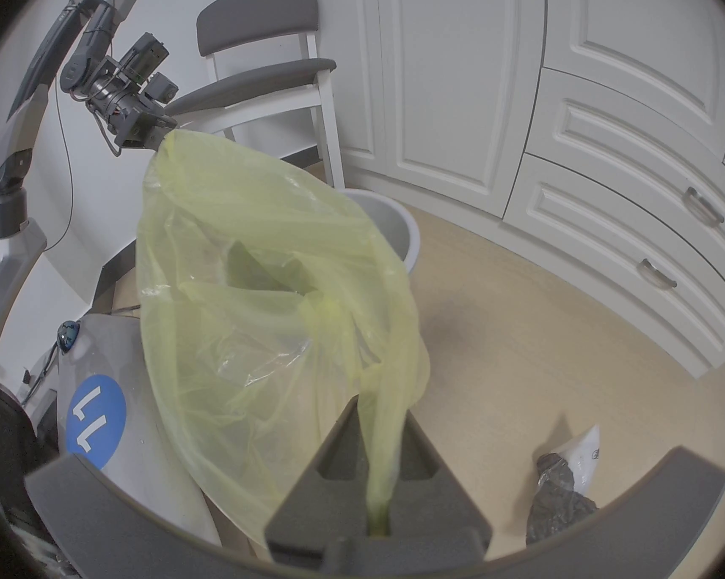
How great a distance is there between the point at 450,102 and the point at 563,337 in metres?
0.583

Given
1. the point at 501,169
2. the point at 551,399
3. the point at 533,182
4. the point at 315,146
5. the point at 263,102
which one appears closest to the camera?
the point at 551,399

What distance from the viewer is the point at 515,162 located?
0.372 m

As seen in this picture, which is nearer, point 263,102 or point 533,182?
point 263,102

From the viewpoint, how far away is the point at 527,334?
0.369 m

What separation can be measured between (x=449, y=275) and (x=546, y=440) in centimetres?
38.8

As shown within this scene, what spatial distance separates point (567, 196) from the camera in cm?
32.5

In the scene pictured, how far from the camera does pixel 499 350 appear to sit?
0.361 meters

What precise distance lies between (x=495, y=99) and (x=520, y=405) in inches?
23.30

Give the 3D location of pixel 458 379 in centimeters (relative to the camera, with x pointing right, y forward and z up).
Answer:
(16.4, 34.0, -15.5)

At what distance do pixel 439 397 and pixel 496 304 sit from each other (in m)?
0.239

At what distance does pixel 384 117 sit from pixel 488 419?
767 millimetres

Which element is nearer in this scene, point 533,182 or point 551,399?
point 551,399

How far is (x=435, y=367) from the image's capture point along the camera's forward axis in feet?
1.178

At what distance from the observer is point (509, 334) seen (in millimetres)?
378

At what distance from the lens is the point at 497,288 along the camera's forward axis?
0.452m

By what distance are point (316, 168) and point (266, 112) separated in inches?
27.74

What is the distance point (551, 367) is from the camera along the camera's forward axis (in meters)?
0.319

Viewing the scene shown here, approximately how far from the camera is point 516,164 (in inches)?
14.70

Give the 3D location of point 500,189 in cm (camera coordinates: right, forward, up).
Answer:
(33.0, 43.8, 24.0)

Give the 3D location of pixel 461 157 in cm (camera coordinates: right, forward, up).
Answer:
(24.7, 46.1, 33.0)

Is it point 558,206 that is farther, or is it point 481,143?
point 481,143

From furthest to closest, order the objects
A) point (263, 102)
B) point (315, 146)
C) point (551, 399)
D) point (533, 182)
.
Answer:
1. point (315, 146)
2. point (533, 182)
3. point (263, 102)
4. point (551, 399)
